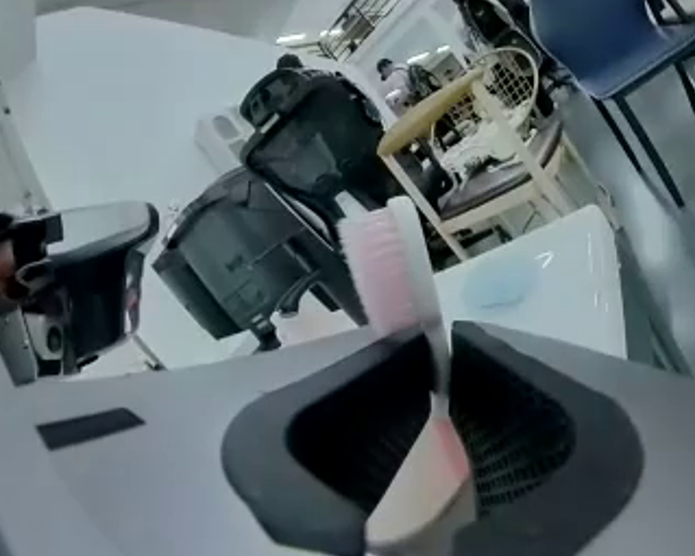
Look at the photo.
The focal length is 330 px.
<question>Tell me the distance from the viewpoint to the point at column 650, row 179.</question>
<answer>81.5 centimetres.</answer>
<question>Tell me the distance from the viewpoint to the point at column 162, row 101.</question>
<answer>263.8 centimetres.</answer>
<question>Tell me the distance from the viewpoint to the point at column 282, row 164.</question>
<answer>124.3 centimetres.</answer>
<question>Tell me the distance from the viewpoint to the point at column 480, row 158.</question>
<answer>92.6 centimetres.</answer>
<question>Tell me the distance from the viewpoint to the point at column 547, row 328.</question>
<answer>24.6 centimetres.</answer>
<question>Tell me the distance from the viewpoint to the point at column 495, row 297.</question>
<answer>32.6 centimetres.</answer>
